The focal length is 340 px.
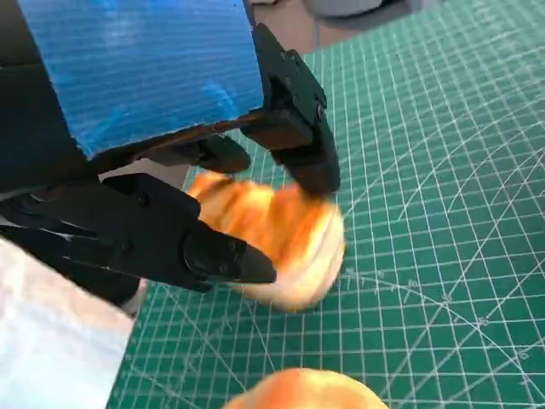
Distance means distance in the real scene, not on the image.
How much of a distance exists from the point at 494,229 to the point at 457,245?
0.062 ft

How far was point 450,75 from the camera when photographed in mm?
246

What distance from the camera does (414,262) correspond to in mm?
169

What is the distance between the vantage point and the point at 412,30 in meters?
0.30

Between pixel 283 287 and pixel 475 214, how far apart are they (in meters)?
0.11

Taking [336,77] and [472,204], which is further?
[336,77]

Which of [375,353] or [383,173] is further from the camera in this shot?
[383,173]

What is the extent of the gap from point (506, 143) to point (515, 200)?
4.2 cm

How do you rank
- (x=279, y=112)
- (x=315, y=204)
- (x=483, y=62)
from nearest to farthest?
(x=279, y=112) < (x=315, y=204) < (x=483, y=62)

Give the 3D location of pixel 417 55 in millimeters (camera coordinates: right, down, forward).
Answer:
(123, -126, 277)

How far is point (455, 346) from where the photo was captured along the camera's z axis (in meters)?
0.14

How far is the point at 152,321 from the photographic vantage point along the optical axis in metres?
0.21

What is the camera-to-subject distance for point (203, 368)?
181 millimetres

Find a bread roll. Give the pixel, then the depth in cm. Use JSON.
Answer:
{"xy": [281, 234], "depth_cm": 16.0}

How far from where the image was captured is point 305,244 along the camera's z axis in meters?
0.15

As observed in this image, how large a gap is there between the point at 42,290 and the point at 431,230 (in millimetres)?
425

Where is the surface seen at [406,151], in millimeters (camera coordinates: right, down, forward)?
(89, -36, 218)

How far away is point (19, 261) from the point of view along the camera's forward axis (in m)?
0.39
